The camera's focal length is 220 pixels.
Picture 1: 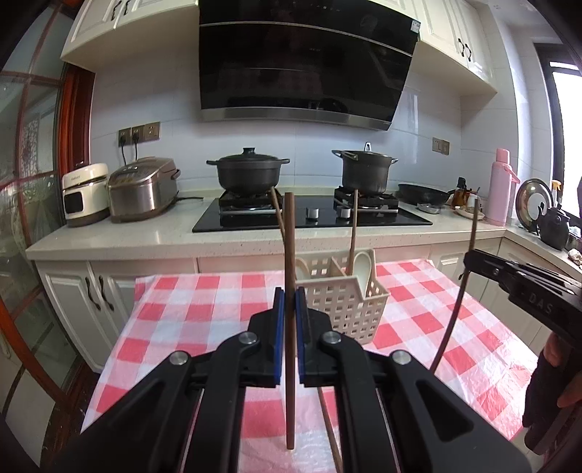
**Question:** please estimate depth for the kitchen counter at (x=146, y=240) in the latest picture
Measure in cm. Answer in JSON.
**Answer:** {"estimate_cm": 50.9}

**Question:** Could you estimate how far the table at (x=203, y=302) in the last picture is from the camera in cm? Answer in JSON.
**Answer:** {"estimate_cm": 44.2}

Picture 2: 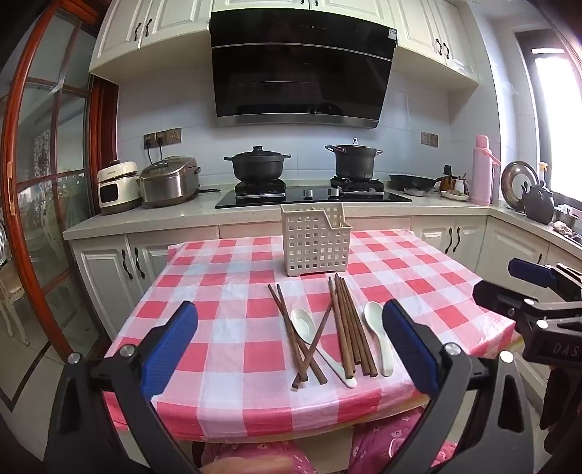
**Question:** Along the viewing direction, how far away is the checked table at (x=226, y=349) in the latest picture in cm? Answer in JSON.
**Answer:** {"estimate_cm": 29.2}

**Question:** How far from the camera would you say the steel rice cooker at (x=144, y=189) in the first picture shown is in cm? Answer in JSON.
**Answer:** {"estimate_cm": 63.3}

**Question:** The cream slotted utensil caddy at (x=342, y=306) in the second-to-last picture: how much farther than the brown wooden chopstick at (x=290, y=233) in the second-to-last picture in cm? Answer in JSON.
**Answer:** {"estimate_cm": 16.6}

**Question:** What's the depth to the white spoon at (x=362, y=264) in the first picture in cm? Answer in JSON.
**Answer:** {"estimate_cm": 35.2}

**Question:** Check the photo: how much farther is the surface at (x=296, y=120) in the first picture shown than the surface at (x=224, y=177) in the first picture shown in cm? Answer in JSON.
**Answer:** {"estimate_cm": 26.6}

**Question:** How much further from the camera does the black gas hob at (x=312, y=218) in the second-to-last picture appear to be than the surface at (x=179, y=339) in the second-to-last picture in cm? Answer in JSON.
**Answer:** {"estimate_cm": 33.6}

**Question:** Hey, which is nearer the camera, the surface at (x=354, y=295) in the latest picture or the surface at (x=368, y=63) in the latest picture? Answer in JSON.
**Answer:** {"estimate": "surface at (x=354, y=295) in the latest picture"}

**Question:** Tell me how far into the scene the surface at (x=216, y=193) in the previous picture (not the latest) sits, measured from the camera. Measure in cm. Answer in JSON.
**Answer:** {"estimate_cm": 102.0}

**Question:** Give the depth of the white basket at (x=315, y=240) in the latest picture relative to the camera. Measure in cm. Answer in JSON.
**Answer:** {"estimate_cm": 46.9}

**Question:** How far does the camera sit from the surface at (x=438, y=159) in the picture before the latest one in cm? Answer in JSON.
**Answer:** {"estimate_cm": 116.6}

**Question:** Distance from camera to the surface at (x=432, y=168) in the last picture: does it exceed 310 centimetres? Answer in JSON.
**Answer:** {"estimate": false}

